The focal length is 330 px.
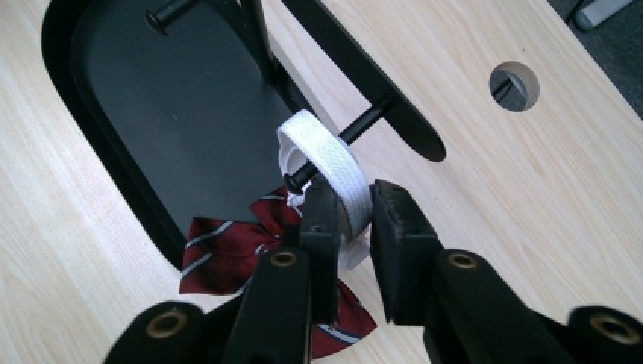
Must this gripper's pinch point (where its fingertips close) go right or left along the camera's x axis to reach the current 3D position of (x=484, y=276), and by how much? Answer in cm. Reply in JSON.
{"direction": "right", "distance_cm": 2.3}

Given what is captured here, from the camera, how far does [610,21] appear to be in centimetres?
108.9

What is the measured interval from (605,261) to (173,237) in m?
0.381

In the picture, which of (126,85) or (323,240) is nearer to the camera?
(323,240)

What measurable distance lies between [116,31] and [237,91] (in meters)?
0.119

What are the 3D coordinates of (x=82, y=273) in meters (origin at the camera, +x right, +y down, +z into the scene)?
(-0.191, 0.074, 0.262)

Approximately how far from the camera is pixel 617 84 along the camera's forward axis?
107.5 cm

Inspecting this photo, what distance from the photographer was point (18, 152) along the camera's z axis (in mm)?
270

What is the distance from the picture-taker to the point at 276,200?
265 mm

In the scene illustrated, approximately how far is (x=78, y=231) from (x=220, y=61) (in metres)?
0.184

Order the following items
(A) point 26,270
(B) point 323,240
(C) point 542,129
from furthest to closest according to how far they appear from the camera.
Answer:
(C) point 542,129, (A) point 26,270, (B) point 323,240

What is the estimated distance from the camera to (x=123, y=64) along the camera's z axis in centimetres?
28.3

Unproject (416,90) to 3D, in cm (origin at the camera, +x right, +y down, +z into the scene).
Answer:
(8.8, -8.4, 30.3)

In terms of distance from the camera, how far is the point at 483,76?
1.015ft

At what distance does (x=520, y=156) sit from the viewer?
0.303m

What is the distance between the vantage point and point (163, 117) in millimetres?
281

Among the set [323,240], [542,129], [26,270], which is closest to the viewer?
[323,240]

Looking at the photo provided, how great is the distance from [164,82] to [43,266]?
0.177m

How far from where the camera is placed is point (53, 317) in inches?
10.11

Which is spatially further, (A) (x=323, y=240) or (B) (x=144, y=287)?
(B) (x=144, y=287)

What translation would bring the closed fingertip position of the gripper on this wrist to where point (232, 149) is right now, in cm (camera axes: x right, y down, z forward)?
(-8.4, -3.4, 17.0)

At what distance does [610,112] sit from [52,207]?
0.508 metres

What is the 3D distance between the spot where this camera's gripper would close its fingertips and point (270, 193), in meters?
0.168

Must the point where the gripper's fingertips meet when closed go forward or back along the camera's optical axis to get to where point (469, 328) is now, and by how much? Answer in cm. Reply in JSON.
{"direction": "back", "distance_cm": 5.9}

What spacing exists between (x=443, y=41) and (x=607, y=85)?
0.168 metres

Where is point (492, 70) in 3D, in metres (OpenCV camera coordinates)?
(0.162, -0.106, 0.311)

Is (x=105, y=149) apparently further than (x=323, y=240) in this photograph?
Yes
